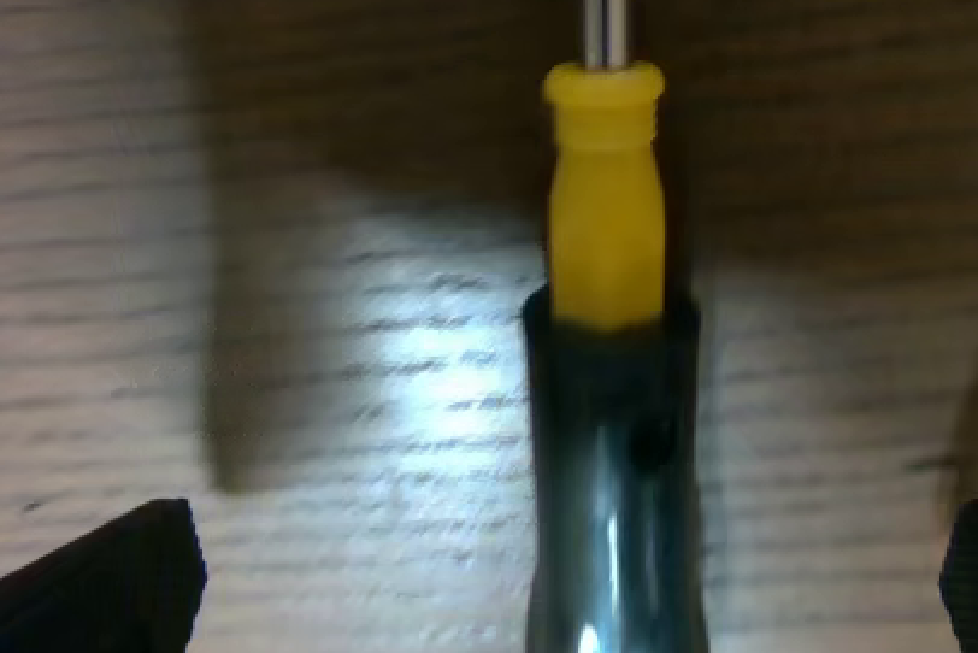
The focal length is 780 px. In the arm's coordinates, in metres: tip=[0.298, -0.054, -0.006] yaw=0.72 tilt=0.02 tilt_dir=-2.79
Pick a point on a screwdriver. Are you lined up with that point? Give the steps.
Screwdriver: pixel (613, 321)
Where the gripper would land: (564, 565)
Error right in the picture ~ 0.005 m
Error up in the picture ~ 0.034 m
Picture right, in the arm's axes = (cos(yaw), sin(yaw)) = (cos(0.72), sin(0.72)) = (0.752, 0.659)
Picture up, in the arm's axes = (-sin(yaw), cos(yaw)) = (-0.659, 0.752)
Move = error right * picture right + error up * picture up = 0.005 * (0.752, 0.659) + 0.034 * (-0.659, 0.752) = (-0.019, 0.029) m
Goal = tip + move = (0.298, -0.054) + (-0.019, 0.029) = (0.279, -0.025) m
Distance to move = sqrt((-0.019)**2 + 0.029**2) = 0.035 m
Lined up (within 0.02 m)? 0.035 >= 0.02, so no
